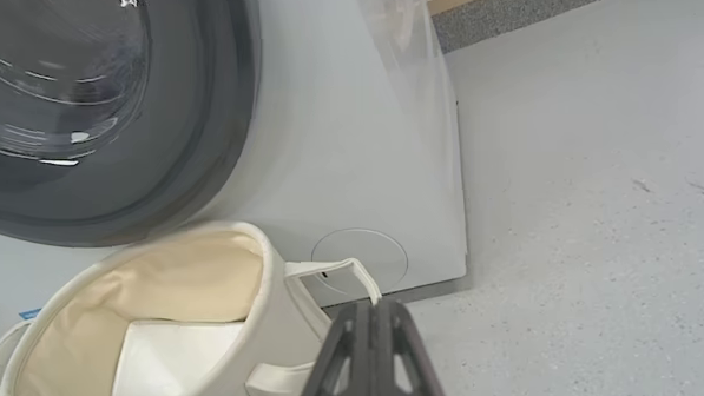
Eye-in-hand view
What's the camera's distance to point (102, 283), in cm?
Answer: Roughly 66.4 cm from the viewpoint.
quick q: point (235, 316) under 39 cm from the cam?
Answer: No
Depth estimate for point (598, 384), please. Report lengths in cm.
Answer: Close to 52.6 cm.
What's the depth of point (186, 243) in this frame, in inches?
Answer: It's about 25.3 in away.
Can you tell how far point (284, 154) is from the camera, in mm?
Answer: The depth is 574 mm.
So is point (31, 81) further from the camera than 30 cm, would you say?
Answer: Yes
